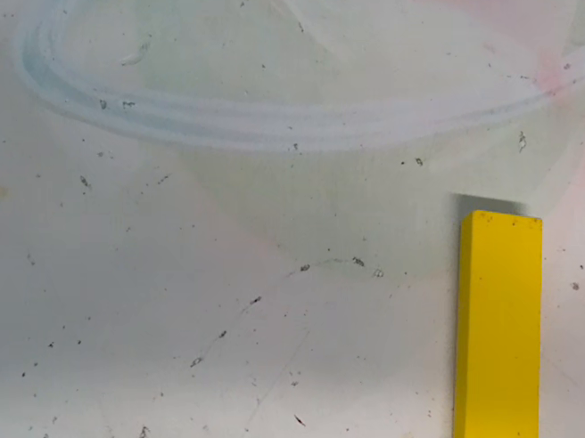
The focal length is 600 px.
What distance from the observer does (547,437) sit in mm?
219

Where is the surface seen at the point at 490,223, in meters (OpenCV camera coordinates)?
(0.078, 0.002, 0.228)

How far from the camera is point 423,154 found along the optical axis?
0.25 m

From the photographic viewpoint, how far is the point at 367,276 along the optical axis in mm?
234

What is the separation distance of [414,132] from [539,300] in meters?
0.08

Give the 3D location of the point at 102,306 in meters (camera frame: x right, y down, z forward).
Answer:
(-0.067, 0.032, 0.226)

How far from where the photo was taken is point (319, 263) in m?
0.23

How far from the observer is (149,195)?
23.9 cm

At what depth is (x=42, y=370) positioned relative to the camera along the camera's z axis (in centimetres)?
21.9

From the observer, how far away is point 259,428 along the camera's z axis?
0.22 m

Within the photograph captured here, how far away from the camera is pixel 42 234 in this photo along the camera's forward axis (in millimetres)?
233

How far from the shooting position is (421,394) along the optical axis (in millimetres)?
222

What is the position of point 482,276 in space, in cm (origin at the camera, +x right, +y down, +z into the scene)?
(7.3, 2.1, 22.2)

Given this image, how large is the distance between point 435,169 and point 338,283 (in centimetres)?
6.1

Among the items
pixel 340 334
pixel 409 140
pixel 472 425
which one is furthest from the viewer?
pixel 409 140

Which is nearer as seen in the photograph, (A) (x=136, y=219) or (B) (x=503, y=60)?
(A) (x=136, y=219)

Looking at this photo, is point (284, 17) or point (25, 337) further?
point (284, 17)

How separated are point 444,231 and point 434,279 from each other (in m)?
0.02

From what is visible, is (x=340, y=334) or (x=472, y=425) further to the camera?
(x=340, y=334)

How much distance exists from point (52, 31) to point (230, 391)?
0.470ft

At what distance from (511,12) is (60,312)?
217 millimetres

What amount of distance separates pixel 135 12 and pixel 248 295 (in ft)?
0.37

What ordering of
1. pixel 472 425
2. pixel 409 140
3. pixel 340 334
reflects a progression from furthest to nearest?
pixel 409 140
pixel 340 334
pixel 472 425
